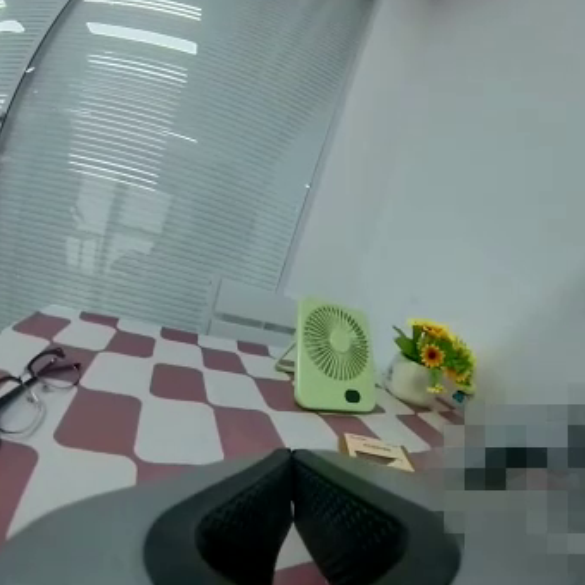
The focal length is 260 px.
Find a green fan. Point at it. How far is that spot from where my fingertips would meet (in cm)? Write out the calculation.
Where the fingertips would meet: pixel (308, 444), depth ≈ 11.0 cm
Green fan: pixel (332, 351), depth ≈ 35.5 cm
Forward = object depth − fingertip depth = 35.5 − 11.0 = 24.5 cm
Right of the fingertips ≈ 5.0 cm
Down from the fingertips ≈ -1.7 cm
Distance = √(forward² + right² + down²) = √(24.5² + 5.0² + (-1.7)²) = 25.1 cm
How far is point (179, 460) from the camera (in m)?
0.177
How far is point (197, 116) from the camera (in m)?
0.649
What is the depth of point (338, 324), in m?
0.379
